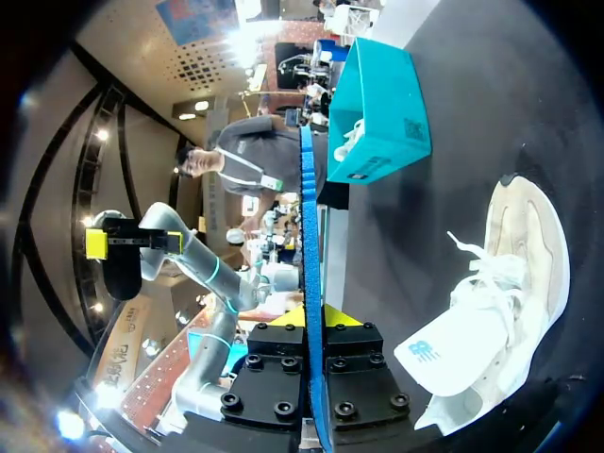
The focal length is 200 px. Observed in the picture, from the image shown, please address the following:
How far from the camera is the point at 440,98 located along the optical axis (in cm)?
25.1

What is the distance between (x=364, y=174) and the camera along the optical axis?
1.698 feet

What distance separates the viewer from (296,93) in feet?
16.356

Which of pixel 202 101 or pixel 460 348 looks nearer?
pixel 460 348

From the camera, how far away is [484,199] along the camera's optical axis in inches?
7.67

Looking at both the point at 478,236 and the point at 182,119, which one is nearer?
the point at 478,236

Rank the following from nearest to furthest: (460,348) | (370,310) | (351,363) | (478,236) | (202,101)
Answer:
(351,363) → (460,348) → (478,236) → (370,310) → (202,101)

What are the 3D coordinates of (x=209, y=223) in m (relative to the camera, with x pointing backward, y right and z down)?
(-6.572, -3.920, -0.331)

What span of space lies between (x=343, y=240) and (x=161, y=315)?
528.6 centimetres

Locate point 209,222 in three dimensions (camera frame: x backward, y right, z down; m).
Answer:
(-6.554, -3.911, -0.365)

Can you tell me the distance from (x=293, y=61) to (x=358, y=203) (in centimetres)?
646.8

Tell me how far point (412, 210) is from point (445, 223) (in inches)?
4.39

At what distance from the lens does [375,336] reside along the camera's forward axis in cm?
7.7

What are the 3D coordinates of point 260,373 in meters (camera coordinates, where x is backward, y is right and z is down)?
(-0.060, -0.021, 0.054)

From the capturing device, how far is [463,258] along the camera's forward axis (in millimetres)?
235

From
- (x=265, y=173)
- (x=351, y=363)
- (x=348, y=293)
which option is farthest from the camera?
(x=265, y=173)

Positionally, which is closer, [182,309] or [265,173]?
[265,173]

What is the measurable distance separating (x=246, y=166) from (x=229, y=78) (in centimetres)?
583.8

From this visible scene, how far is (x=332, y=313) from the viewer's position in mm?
96

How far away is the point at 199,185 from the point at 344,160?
761.8 cm

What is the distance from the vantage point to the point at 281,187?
1.131 meters

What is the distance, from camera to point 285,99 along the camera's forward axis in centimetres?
518.2

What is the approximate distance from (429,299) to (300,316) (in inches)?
12.39
